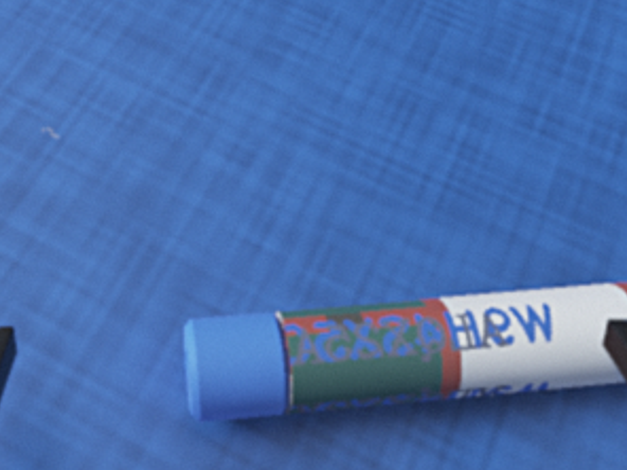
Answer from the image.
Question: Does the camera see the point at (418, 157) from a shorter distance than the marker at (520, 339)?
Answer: Nope

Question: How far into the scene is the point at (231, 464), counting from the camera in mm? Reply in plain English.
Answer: Close to 127 millimetres.

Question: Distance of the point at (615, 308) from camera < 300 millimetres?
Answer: Yep

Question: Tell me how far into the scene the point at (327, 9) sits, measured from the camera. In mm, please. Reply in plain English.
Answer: The depth is 165 millimetres.

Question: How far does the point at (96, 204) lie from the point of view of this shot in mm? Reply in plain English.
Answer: Approximately 140 millimetres.

